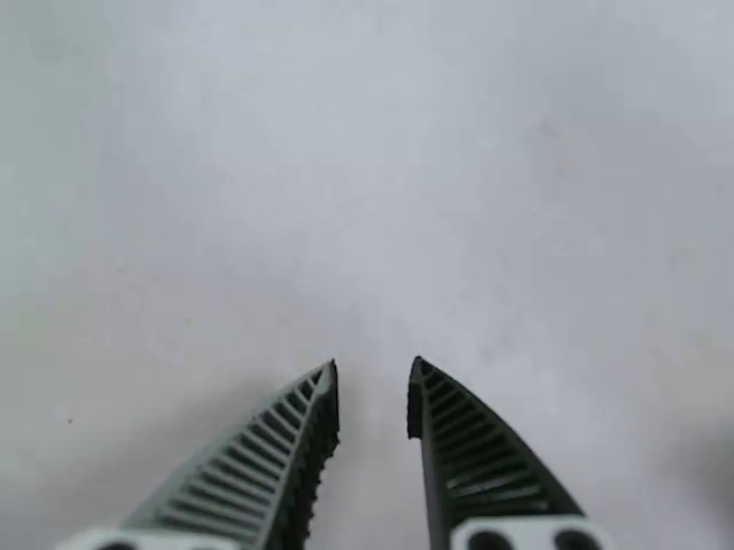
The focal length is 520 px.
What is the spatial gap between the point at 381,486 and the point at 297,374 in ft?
0.127

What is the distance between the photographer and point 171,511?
80 mm

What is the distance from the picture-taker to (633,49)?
17.2 centimetres

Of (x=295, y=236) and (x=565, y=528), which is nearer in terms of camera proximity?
(x=565, y=528)

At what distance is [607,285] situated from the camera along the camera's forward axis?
15.8 cm

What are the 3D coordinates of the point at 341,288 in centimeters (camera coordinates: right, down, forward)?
(-0.8, 0.3, 15.1)

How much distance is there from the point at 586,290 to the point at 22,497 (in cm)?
16.7

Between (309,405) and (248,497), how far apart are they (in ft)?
0.089

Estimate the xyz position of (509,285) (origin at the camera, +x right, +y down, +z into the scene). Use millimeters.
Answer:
(43, 3, 156)

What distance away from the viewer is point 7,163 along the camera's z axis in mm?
149

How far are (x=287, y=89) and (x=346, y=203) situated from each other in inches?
1.58

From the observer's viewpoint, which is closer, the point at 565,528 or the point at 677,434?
the point at 565,528

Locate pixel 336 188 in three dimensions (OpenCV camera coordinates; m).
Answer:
(-0.009, -0.027, 0.156)

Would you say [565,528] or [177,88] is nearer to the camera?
[565,528]

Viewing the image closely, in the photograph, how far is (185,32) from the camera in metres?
0.160

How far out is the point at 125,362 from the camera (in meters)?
0.143

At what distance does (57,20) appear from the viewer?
157mm

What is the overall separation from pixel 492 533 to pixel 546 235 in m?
0.103

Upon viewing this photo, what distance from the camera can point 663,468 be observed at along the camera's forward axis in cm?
15.1

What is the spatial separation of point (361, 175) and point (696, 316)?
111mm

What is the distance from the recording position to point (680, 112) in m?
0.170
